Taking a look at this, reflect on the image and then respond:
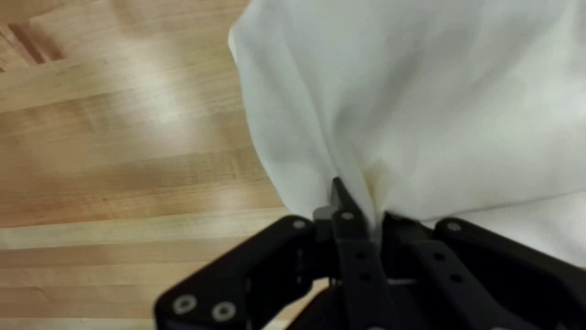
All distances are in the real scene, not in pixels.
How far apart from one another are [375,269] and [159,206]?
0.725 ft

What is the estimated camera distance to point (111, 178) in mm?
262

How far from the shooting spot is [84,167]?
0.855ft

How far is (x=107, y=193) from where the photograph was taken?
0.889ft

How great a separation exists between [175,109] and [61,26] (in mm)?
82

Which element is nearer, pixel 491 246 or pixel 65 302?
pixel 491 246

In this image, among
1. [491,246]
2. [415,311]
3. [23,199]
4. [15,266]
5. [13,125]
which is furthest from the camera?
[15,266]

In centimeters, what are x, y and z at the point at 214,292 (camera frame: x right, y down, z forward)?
(-2.0, 3.3, 8.7)

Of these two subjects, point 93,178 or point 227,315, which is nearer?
point 227,315

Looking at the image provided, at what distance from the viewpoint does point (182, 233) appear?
0.281 meters

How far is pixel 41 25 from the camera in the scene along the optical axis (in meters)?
0.208

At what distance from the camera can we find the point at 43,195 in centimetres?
28.4

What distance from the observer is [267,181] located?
24.1 cm

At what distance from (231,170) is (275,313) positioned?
144 millimetres

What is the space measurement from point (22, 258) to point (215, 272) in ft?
1.152

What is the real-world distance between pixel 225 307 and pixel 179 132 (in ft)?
0.557

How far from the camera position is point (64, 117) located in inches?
9.45

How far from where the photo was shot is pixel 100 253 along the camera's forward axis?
0.310 metres

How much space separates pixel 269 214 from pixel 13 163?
0.693ft

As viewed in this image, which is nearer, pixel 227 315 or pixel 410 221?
pixel 227 315

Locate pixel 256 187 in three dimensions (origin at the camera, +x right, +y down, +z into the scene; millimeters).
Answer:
(-27, 16, 245)

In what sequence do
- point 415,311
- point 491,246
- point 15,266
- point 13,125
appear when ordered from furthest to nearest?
point 15,266, point 13,125, point 491,246, point 415,311

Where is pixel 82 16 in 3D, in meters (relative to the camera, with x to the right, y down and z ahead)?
(-0.127, -0.089, 0.202)
